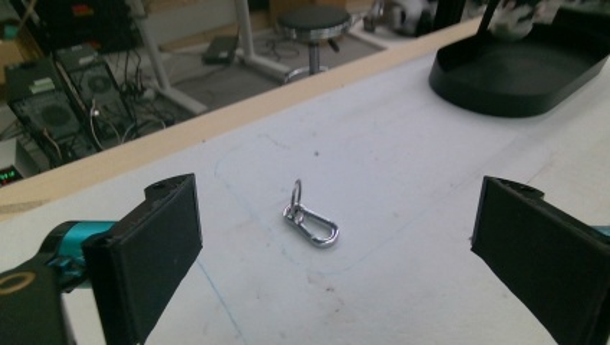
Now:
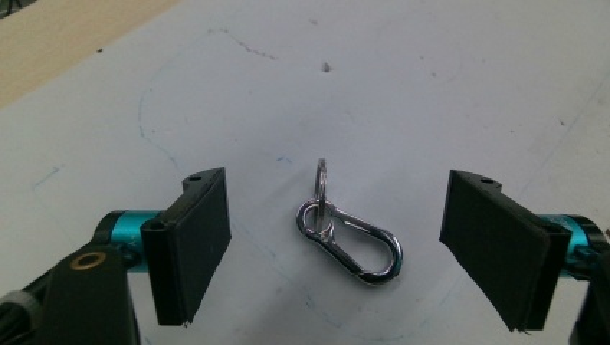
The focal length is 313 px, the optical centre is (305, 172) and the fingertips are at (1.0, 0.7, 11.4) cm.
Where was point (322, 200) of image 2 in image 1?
[297, 203]
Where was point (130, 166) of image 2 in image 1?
[205, 187]
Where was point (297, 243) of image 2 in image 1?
[282, 224]
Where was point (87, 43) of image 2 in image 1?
[198, 138]
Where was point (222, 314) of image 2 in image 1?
[235, 252]
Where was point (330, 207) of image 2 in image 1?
[300, 207]
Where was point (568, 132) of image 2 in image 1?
[455, 189]
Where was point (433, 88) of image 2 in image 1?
[374, 164]
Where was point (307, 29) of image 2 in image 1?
[309, 137]
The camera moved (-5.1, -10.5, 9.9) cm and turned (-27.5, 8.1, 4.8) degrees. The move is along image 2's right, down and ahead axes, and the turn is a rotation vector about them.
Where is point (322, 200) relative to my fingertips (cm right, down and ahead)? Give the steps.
Match in image 1: (297, 203)
Lens distortion: small
Without the rotation = (297, 203) rotated by (27.5, -8.1, -4.8) degrees = (245, 48)
Disparity in y = 48 - 200 = -152 px
Pixels from centre = 48 - 172 = -124 px
Depth = (focal length × move down - pixels from centre × move ahead) / disparity = (313 × (-10.5) - (-124) × 9.9) / (-152) = (-3286.5 - (-1227.6)) / (-152) = -2058.9 / (-152) = 13.5 cm
Right of the camera = (x - centre x) × depth / focal length = (322 - 305) × 13.5 / 313 = 0.7 cm
Down from the camera = (y - centre y) × depth / focal length = (200 - 172) × 13.5 / 313 = 1.2 cm
From the fingertips = (right, down, depth) - fingertips = (0.7, 1.2, 13.5) - (1.0, 0.7, 11.4) = (-0.3, 0.5, 2.1) cm
If I closed now, would that point be between the fingertips? no
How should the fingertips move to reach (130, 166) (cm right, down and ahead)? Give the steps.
Match in image 1: (205, 187)
Lens distortion: small
Without the rotation = (205, 187) rotated by (27.5, -8.1, -4.8) degrees = (135, 36)
Disparity in y = 36 - 166 = -130 px
Pixels from centre = 36 - 172 = -136 px
Depth = (focal length × move down - pixels from centre × move ahead) / disparity = (313 × (-10.5) - (-136) × 9.9) / (-130) = (-3286.5 - (-1346.4)) / (-130) = -1940.1 / (-130) = 14.9 cm
Right of the camera = (x - centre x) × depth / focal length = (130 - 305) × 14.9 / 313 = -8.3 cm
Down from the camera = (y - centre y) × depth / focal length = (166 - 172) × 14.9 / 313 = -0.3 cm
From the fingertips = (right, down, depth) - fingertips = (-8.3, -0.3, 14.9) - (1.0, 0.7, 11.4) = (-9.3, -1.0, 3.5) cm
If I closed now, would that point be between the fingertips? no
